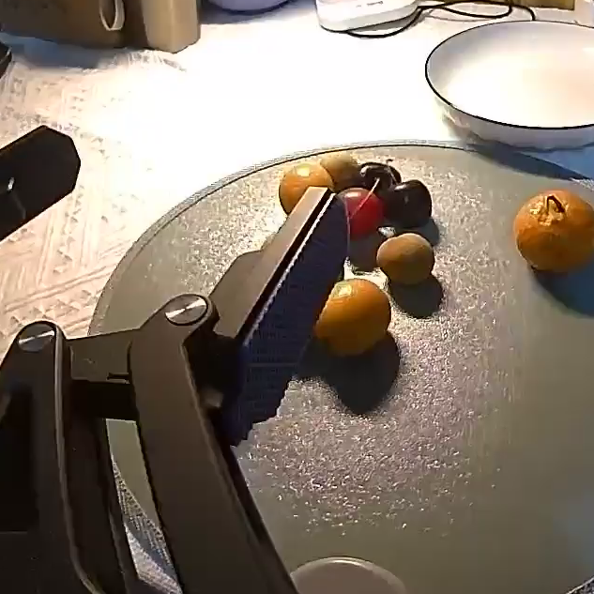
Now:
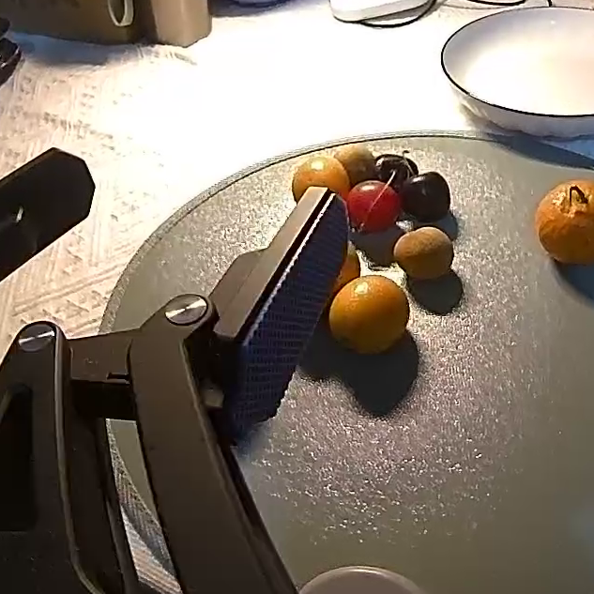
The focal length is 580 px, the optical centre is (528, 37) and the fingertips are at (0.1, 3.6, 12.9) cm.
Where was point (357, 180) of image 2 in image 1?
[342, 187]
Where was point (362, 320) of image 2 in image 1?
[344, 321]
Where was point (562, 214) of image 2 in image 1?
[539, 223]
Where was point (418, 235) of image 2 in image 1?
[399, 240]
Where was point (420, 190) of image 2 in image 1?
[403, 198]
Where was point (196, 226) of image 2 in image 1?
[184, 229]
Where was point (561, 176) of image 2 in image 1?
[539, 187]
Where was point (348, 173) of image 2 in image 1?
[333, 179]
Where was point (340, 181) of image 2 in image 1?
[327, 187]
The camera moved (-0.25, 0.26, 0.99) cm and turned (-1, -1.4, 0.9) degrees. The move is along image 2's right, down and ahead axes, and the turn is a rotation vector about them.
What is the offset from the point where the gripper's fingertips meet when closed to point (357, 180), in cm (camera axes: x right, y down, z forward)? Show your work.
Same point in image 1: (342, 187)
Lens distortion: too large to triangulate
Depth: about 30.7 cm
Right of the camera: about -9.5 cm
Down from the camera: about 8.0 cm
Offset = (right, down, depth) - fingertips = (-9.5, 8.0, 30.7) - (0.1, 3.6, 12.9) = (-9.6, 4.4, 17.8) cm
Between the fingers? no
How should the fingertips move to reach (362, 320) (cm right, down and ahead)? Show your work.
Same point in image 1: (344, 321)
Lens distortion: too large to triangulate
Depth: about 20.8 cm
Right of the camera: about -6.7 cm
Down from the camera: about 11.5 cm
Offset = (right, down, depth) - fingertips = (-6.7, 11.5, 20.8) - (0.1, 3.6, 12.9) = (-6.8, 7.9, 7.9) cm
Between the fingers? no
